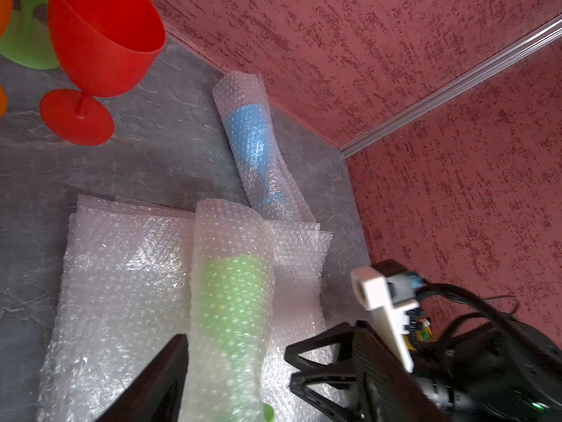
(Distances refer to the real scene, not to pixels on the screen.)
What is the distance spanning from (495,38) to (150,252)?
0.902 m

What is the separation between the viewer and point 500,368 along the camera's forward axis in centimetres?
19.7

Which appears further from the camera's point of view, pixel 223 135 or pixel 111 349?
pixel 223 135

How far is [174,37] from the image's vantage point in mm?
487

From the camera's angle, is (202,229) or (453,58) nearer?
(202,229)

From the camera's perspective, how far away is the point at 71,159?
0.272 m

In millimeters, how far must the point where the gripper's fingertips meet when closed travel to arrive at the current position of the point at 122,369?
220

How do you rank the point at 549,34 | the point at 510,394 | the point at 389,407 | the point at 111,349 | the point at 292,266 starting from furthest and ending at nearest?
the point at 549,34, the point at 292,266, the point at 111,349, the point at 510,394, the point at 389,407

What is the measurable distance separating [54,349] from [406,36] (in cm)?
79.0

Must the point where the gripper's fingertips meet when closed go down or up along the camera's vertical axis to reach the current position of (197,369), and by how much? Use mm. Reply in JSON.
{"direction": "down", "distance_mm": 94}

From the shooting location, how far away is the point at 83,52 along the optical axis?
17.8cm

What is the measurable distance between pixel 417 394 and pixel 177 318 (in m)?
0.282

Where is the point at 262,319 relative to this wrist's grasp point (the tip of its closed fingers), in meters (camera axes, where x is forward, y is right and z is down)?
(0.165, -0.017, 0.062)

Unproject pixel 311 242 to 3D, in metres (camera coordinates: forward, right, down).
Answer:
(0.443, 0.054, 0.054)

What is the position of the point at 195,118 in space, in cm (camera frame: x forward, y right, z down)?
(43.7, -16.3, -16.3)

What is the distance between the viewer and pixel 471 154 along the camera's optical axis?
2.319 ft

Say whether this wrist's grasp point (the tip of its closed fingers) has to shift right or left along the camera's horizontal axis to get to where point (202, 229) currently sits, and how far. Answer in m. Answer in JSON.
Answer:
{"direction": "left", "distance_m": 0.087}

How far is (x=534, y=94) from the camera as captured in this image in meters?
0.636

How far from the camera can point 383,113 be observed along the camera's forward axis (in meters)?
0.818

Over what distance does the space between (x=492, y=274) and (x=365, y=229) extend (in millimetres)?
358

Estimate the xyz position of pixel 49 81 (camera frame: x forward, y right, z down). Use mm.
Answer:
(279, -289, -150)

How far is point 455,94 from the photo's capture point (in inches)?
29.56

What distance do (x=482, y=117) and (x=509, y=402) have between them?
0.752m

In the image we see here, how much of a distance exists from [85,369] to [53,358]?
2.7 cm

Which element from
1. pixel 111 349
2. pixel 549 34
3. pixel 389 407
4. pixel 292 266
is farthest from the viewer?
pixel 549 34

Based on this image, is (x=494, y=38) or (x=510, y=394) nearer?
(x=510, y=394)

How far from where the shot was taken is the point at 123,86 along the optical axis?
220 mm
